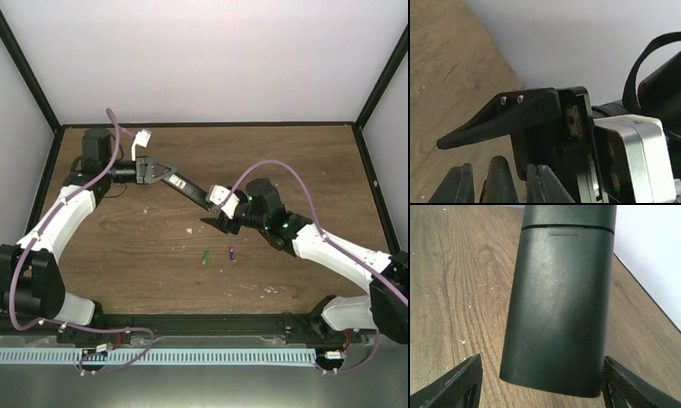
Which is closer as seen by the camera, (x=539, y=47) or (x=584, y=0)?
(x=584, y=0)

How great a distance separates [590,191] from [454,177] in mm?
177

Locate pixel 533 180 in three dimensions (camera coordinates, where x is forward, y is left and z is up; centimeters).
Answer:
(8.8, 0.3, -1.9)

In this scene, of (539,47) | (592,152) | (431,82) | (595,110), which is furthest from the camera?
(539,47)

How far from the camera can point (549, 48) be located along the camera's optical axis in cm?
81.3

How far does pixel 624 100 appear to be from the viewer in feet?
0.966

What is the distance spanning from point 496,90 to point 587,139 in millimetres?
460

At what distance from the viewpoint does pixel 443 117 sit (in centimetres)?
52.4

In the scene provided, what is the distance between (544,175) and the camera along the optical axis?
0.088m

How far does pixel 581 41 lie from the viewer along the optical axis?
79.7 cm

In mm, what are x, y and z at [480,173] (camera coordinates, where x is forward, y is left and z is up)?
(546, 100, -109)

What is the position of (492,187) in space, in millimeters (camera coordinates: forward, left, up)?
(98, 14, -23)

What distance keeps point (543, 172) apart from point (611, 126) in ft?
0.403

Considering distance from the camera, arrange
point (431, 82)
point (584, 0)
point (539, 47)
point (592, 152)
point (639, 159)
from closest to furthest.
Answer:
point (639, 159), point (592, 152), point (431, 82), point (584, 0), point (539, 47)

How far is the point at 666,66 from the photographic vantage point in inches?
10.76

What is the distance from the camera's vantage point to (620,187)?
0.677 feet

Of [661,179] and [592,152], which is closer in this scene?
[661,179]

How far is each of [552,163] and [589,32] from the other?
0.566 metres

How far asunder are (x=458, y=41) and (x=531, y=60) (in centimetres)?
23.1

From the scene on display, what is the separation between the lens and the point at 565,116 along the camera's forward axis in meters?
0.254

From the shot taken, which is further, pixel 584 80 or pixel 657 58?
pixel 584 80

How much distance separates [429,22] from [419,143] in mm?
235

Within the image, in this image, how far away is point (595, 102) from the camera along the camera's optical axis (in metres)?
0.867
